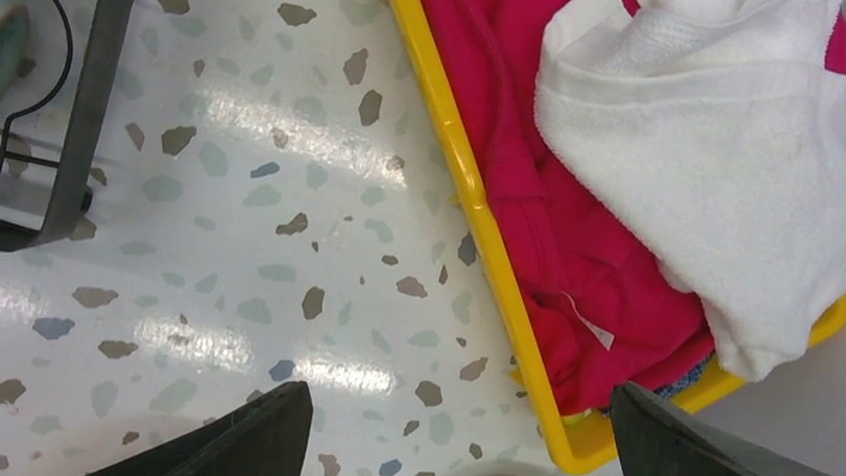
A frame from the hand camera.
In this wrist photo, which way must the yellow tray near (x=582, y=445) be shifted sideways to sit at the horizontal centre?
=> Left
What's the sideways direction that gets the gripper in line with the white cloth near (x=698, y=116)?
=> Right
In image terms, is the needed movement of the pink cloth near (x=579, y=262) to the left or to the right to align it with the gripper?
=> Left
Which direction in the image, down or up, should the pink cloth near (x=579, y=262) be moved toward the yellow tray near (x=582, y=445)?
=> Down
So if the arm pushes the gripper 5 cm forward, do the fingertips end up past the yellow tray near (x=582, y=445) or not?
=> No
